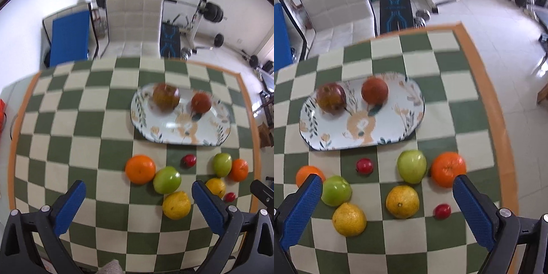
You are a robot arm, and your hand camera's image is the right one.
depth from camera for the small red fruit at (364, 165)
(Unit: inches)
Approximately 12.4in.
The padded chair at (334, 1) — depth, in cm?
Roughly 79.9cm.
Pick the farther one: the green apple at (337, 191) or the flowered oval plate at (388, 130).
That's the flowered oval plate.
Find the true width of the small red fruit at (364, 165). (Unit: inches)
Something like 1.3in.
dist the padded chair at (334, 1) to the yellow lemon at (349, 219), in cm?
It's about 107.8cm.
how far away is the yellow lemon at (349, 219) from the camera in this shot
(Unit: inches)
Estimated at 10.4in.
